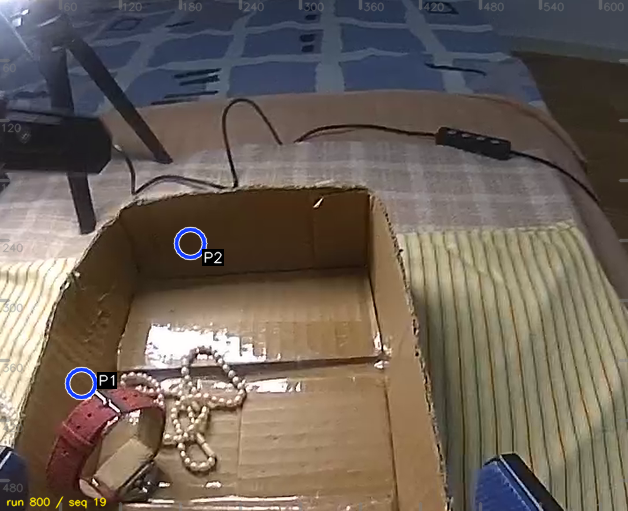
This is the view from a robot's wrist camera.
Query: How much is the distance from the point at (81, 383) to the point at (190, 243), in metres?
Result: 0.117 metres
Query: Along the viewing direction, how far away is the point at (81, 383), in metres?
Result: 0.264 metres
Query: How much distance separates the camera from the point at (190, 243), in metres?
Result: 0.342 metres
